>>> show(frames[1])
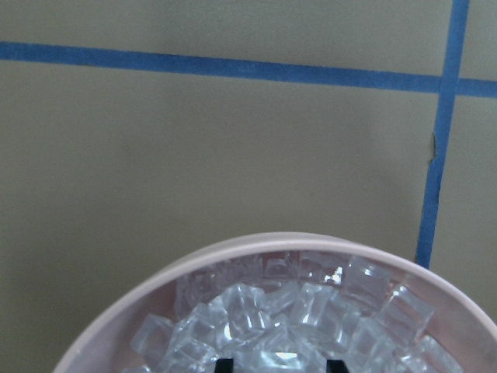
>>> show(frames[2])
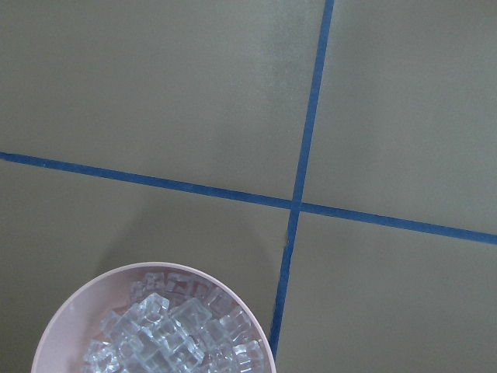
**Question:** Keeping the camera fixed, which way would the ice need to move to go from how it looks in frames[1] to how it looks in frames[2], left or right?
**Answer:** Left.

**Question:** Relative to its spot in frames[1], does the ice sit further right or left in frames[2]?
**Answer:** Left.

